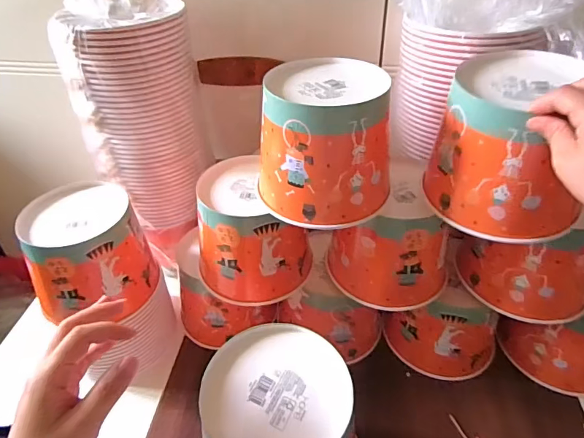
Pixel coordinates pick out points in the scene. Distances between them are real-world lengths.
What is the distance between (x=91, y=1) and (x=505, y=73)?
0.50 m

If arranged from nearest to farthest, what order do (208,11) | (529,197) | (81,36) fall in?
(529,197)
(81,36)
(208,11)

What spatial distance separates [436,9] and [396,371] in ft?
1.61

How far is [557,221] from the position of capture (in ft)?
1.36

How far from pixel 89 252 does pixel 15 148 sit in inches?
33.55

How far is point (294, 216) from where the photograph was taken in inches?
18.19

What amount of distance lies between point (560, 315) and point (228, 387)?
40.5cm

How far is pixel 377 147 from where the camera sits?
1.402 feet

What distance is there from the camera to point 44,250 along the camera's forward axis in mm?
475

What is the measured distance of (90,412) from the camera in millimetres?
285

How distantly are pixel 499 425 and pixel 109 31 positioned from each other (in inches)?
27.56

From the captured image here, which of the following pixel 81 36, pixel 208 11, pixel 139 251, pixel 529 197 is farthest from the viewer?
pixel 208 11

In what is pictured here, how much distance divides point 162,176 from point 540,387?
61.7 cm

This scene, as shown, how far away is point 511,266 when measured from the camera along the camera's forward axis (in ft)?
1.67

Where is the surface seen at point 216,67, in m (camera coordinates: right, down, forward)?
(-0.124, -0.249, 0.670)

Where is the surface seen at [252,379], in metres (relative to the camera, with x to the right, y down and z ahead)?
(-0.036, 0.144, 0.394)

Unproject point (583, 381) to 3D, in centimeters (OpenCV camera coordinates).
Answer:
(39.0, 21.5, 59.7)

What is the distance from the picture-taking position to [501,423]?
58.4cm

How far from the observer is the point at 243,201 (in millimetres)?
510

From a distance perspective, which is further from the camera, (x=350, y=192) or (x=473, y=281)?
(x=473, y=281)

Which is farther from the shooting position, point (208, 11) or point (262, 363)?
point (208, 11)

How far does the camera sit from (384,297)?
1.764 ft

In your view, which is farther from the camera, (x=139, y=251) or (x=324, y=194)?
(x=139, y=251)
